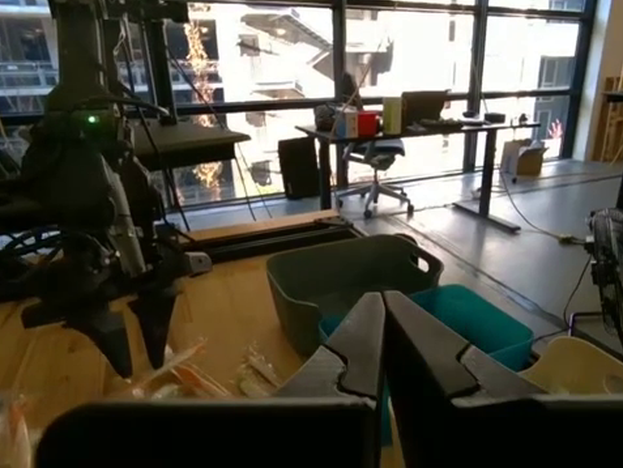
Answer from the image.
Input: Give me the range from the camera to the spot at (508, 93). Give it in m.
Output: about 4.21 meters
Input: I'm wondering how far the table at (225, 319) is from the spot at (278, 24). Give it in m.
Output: about 3.34 meters
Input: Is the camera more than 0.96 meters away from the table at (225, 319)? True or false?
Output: false
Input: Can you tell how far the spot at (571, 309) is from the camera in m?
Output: about 2.00 meters
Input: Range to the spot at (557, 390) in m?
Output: about 0.35 meters
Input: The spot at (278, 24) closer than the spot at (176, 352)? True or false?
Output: false
